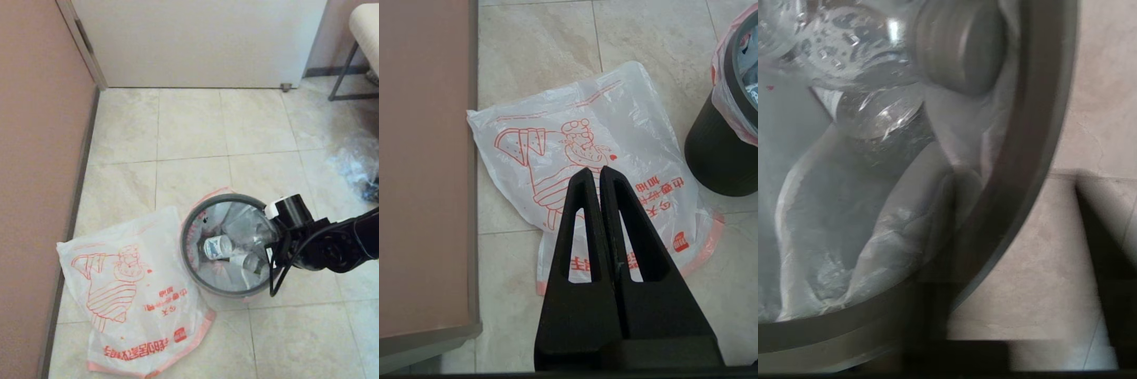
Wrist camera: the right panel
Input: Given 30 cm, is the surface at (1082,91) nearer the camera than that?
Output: No.
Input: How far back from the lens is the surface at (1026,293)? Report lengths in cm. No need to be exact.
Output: ~51 cm.
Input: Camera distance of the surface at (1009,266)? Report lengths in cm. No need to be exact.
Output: ~49 cm.
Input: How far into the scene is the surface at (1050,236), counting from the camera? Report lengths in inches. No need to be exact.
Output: ~18 in.
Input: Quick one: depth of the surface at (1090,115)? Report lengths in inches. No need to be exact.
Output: ~16 in.
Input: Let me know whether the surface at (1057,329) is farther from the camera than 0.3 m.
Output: Yes.
